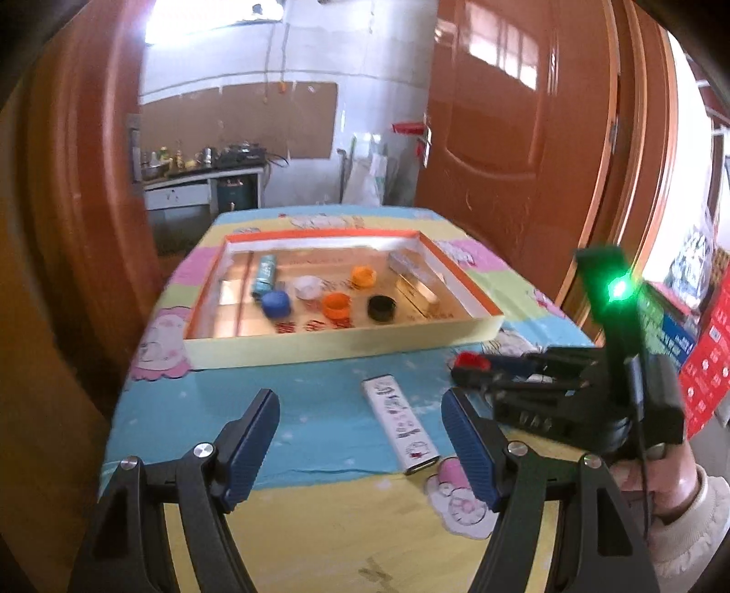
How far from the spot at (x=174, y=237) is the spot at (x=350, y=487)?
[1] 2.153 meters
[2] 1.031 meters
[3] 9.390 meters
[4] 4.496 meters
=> 1
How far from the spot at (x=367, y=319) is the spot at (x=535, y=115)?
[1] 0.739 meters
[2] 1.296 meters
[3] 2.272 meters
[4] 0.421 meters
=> 1
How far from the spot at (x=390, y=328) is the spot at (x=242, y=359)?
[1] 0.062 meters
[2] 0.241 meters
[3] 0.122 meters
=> 3
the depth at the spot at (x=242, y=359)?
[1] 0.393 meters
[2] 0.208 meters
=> 2
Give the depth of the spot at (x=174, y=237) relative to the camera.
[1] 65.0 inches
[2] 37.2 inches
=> 1
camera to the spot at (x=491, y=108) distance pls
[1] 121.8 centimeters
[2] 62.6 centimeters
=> 2
